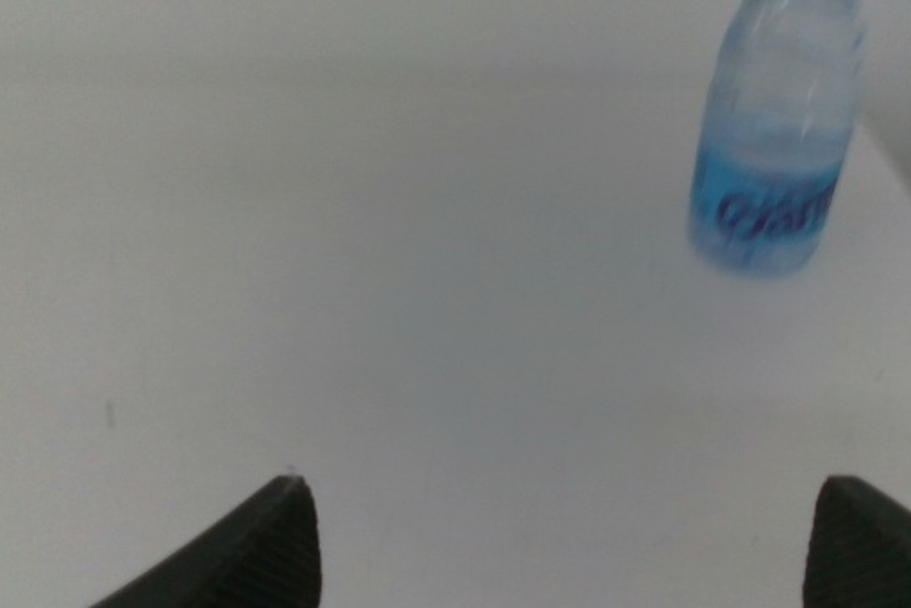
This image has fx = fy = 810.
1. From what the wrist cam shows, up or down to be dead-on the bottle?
Up.
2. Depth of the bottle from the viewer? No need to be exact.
Approx. 35 centimeters.
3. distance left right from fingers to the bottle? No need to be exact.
Right by 11 centimeters.
